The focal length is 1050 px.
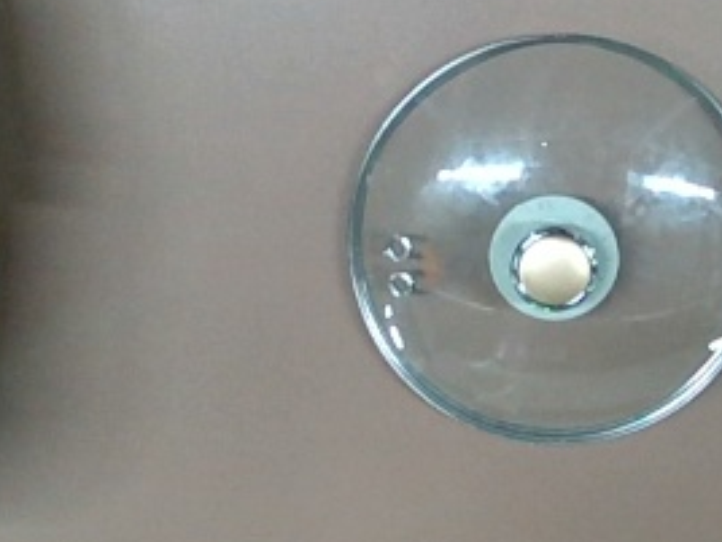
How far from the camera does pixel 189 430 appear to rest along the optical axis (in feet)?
2.169

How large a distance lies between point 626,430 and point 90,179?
1.152 ft

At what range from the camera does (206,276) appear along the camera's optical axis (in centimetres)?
63.6

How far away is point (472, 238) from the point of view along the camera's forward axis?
0.604 m

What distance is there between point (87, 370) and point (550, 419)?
285mm

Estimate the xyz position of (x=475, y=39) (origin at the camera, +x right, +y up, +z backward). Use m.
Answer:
(0.065, 0.130, -0.580)

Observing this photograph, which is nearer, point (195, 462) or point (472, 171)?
point (472, 171)

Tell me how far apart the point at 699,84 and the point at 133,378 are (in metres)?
0.380

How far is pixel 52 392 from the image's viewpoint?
2.196 feet

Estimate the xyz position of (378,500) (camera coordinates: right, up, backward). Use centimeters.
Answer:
(1.2, -14.1, -65.2)

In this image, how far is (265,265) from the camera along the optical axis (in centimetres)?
62.9

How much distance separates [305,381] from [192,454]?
8.8cm

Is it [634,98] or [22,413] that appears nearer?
[634,98]

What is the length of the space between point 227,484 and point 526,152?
277 millimetres

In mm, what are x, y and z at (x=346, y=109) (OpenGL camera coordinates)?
(-8, 93, -600)

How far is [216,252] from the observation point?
0.632 meters

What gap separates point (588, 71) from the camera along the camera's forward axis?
0.573 meters

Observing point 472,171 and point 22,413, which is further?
point 22,413

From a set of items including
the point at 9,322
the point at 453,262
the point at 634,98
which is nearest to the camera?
the point at 634,98

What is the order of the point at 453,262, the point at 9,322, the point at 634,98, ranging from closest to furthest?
1. the point at 634,98
2. the point at 453,262
3. the point at 9,322

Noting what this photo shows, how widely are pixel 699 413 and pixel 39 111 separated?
42.9cm

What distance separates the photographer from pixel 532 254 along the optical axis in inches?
21.43

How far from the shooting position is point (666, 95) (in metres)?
0.568
